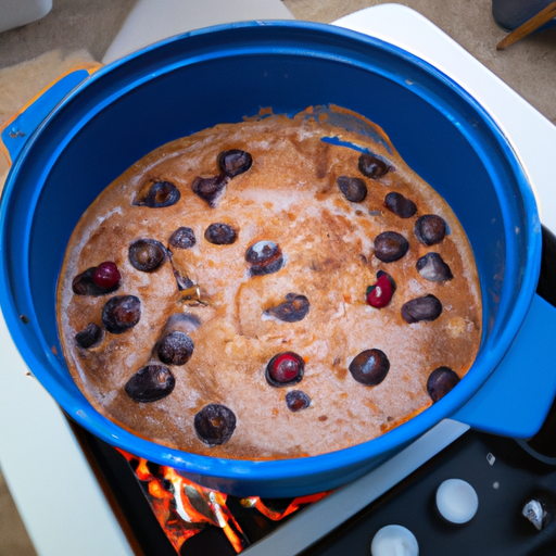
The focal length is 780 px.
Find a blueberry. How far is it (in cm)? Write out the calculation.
Position in the image: (150, 383)
Edge pixels: (126, 392), (173, 376)
Apparent size = √((173 − 126)² + (392 − 376)²) = 50 px
True size ≈ 2.2 cm
Depth = focal length × true size ÷ apparent size = 780 × 2.2 ÷ 50 = 34.3 cm
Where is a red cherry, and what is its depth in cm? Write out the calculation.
Position in the image: (381, 291)
Edge pixels: (374, 306), (388, 274)
Apparent size = √((388 − 374)² + (306 − 274)²) = 35 px
True size ≈ 1.7 cm
Depth = focal length × true size ÷ apparent size = 780 × 1.7 ÷ 35 = 37.9 cm
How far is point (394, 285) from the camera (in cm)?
37.4
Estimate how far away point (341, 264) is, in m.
0.38
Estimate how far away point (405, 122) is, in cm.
36.7
